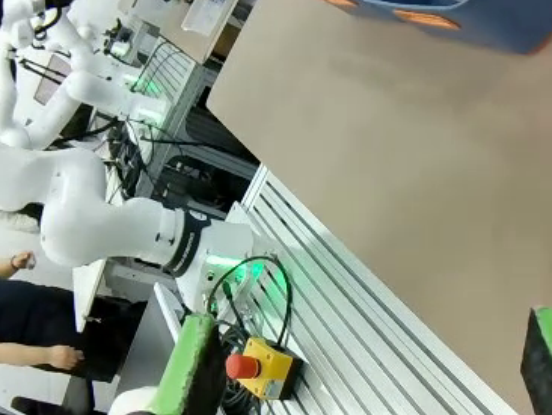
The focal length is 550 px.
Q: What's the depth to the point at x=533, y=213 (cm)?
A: Somewhere near 37.9 centimetres.
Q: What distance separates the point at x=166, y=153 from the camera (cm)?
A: It's about 194.2 centimetres away.
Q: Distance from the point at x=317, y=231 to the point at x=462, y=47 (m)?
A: Close to 0.443 metres.
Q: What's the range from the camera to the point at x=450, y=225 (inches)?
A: Maybe 17.7 inches.
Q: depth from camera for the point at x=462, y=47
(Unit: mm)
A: Maybe 507 millimetres.
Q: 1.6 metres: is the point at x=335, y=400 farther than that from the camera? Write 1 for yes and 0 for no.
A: 0
